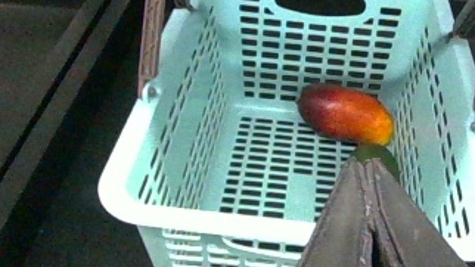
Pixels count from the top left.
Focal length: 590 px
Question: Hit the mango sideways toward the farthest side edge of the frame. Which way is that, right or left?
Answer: left

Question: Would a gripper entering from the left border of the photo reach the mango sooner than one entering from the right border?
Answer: no

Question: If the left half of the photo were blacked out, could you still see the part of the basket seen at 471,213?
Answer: yes

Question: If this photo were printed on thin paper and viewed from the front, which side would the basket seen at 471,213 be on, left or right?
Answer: right

